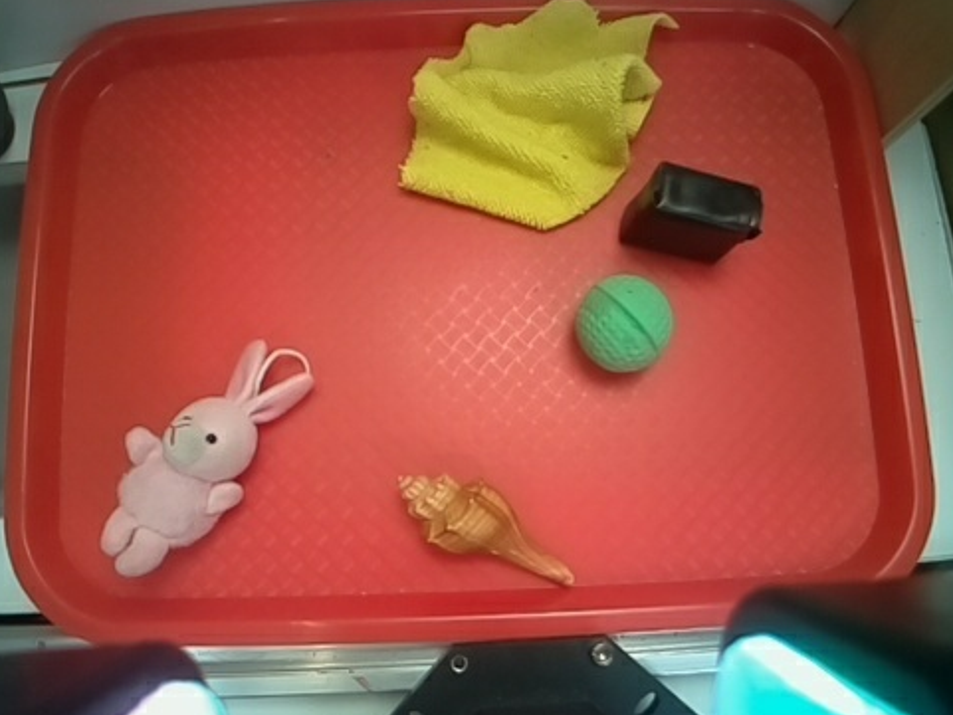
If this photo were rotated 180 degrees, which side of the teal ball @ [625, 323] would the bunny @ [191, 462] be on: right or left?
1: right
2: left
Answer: 1
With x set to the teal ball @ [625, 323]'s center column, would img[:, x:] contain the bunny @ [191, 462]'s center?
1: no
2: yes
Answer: 1
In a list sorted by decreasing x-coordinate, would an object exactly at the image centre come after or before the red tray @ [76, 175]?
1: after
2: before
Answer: 2
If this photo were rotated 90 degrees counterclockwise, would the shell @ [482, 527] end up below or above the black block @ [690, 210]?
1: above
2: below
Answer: 2
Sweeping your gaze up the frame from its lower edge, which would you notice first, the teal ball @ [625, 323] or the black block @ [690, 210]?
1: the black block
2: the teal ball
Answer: 2
